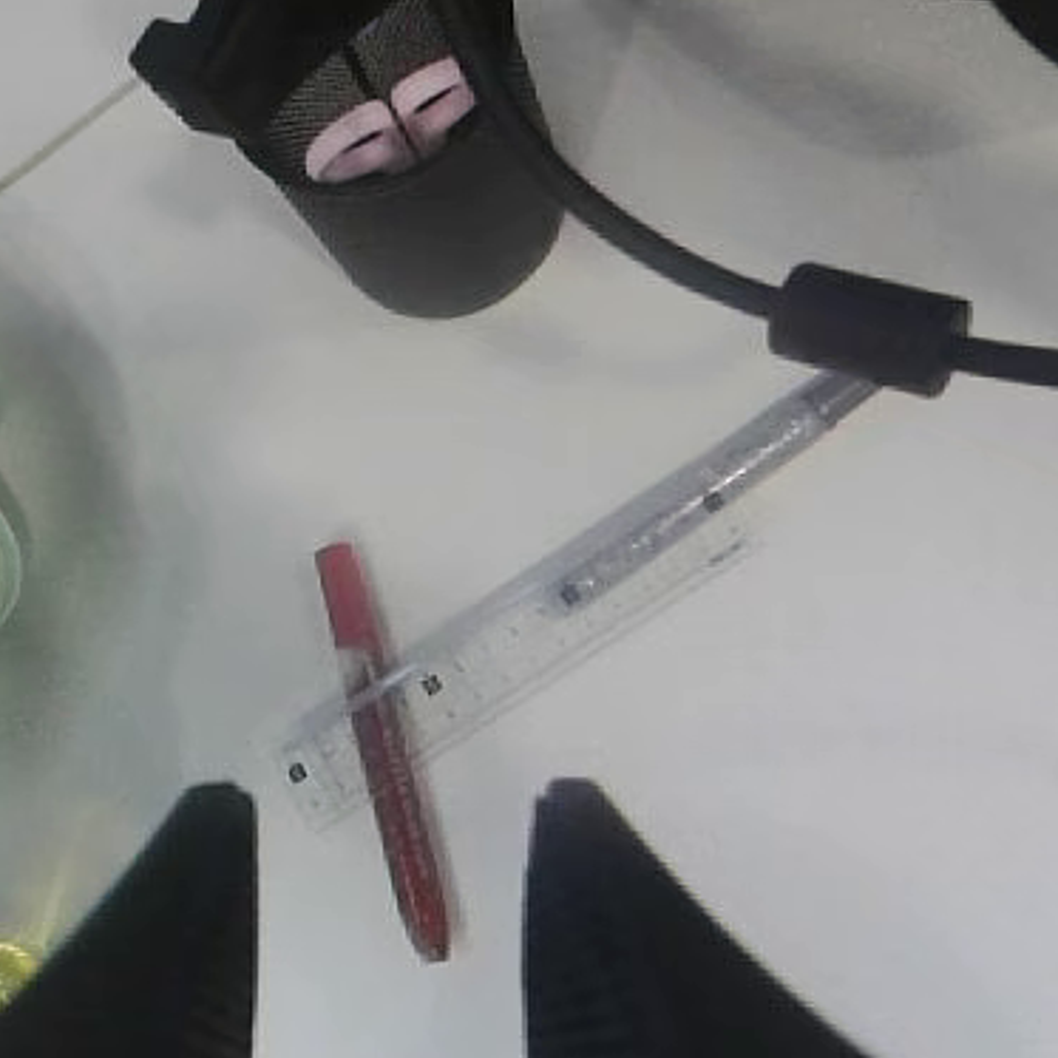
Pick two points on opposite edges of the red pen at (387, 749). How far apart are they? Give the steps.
Real size: about 13.0 cm
Opposite edges: (333, 542), (442, 959)
Apparent size = sqrt((442 - 333)^2 + (959 - 542)^2) = 431 px
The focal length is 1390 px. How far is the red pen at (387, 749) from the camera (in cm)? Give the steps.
Distance = focal length * real size / apparent size = 1390 * 13.0 / 431 = 41.9 cm
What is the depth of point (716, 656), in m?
0.41
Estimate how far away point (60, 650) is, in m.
0.47
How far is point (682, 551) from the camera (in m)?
0.42
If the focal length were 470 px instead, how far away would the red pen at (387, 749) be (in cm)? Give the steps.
Distance = focal length * real size / apparent size = 470 * 13.0 / 431 = 14.2 cm
